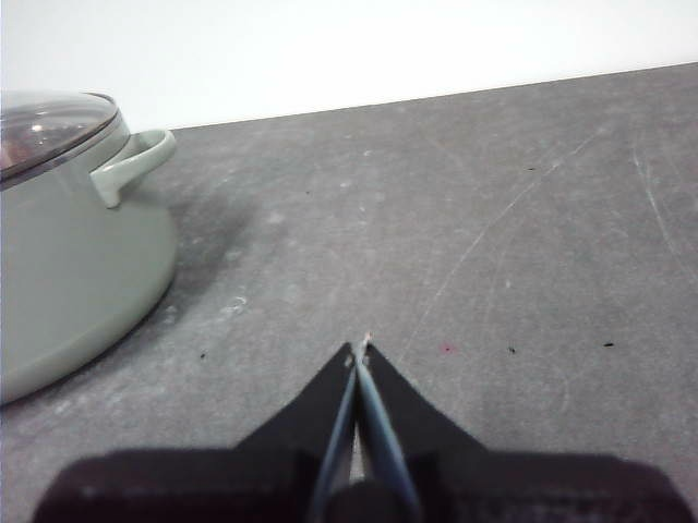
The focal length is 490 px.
Point [80, 213] nearer to the lens than point [219, 266]?
Yes.

Which is the far one, point [544, 37] or point [117, 408]? Tell me briefly.
Point [544, 37], by depth.

Out of point [139, 50] and the pot at [65, 272], which one is the farther away? Tell me briefly.
Point [139, 50] sits farther back.

So is point [112, 403] further from the camera than 0.7 meters, would you say?
No.

the depth at point [536, 398]? Tell me briefly.
Its depth is about 0.258 meters.

